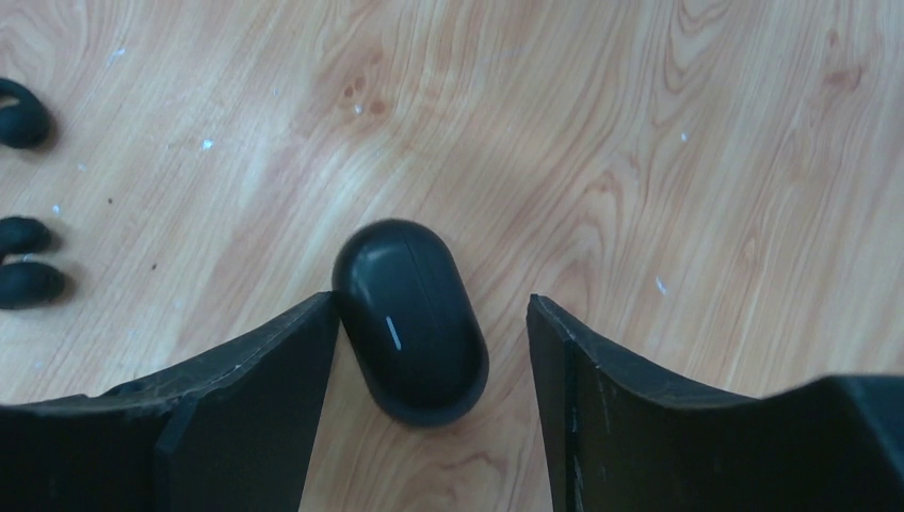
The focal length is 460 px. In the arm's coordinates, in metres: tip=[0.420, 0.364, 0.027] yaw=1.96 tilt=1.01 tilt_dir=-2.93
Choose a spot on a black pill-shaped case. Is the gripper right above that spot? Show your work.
Black pill-shaped case: at (403, 303)
Where the gripper would land: (429, 308)
Gap right in the picture ≈ -0.011 m
Gap up in the picture ≈ 0.001 m
Picture right, in the arm's axes = (cos(yaw), sin(yaw)) = (cos(1.96), sin(1.96)) = (-0.379, 0.925)
Picture up, in the arm's axes = (-sin(yaw), cos(yaw)) = (-0.925, -0.379)
Move = gap right × picture right + gap up × picture up = -0.011 × (-0.379, 0.925) + 0.001 × (-0.925, -0.379) = (0.003, -0.011) m
New position = tip + move = (0.420, 0.364) + (0.003, -0.011) = (0.423, 0.353) m
Length of the move = √(0.003² + (-0.011)²) = 0.011 m
Lined up (within 0.02 m)? 0.011 < 0.02, so yes
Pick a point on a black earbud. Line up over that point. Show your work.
Black earbud: at (23, 116)
Where the gripper would land: (429, 308)
Gap right in the picture ≈ -0.120 m
Gap up in the picture ≈ 0.056 m
Picture right, in the arm's axes = (cos(yaw), sin(yaw)) = (cos(1.96), sin(1.96)) = (-0.379, 0.925)
Picture up, in the arm's axes = (-sin(yaw), cos(yaw)) = (-0.925, -0.379)
Move = gap right × picture right + gap up × picture up = -0.120 × (-0.379, 0.925) + 0.056 × (-0.925, -0.379) = (-0.006, -0.132) m
New position = tip + move = (0.420, 0.364) + (-0.006, -0.132) = (0.414, 0.232) m
Length of the move = √((-0.006)² + (-0.132)²) = 0.132 m
Already lined up (within 0.02 m)? 0.132 ≥ 0.02, so no
